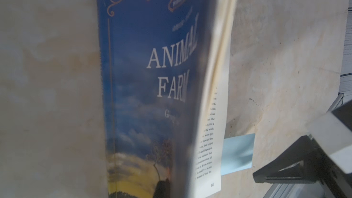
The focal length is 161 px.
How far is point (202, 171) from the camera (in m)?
0.197
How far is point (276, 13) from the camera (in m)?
0.257
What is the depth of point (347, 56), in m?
0.547
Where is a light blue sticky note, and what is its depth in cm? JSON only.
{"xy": [238, 156], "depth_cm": 23.5}
